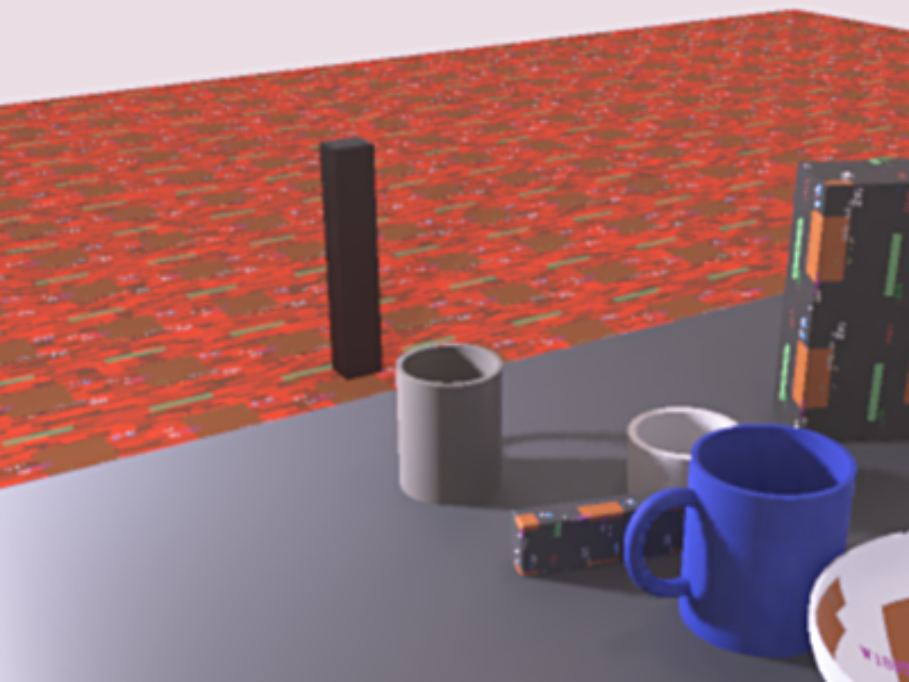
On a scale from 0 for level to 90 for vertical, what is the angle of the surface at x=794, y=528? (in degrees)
90
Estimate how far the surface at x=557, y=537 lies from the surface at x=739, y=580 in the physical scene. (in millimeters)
122
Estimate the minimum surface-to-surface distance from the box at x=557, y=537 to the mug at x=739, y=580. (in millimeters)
28
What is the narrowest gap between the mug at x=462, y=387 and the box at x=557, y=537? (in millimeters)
72
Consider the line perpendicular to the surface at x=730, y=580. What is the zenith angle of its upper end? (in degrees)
90
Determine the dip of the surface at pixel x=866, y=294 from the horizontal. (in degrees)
90
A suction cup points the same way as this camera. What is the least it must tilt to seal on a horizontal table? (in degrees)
68
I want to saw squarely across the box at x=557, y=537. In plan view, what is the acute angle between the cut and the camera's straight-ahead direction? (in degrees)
15
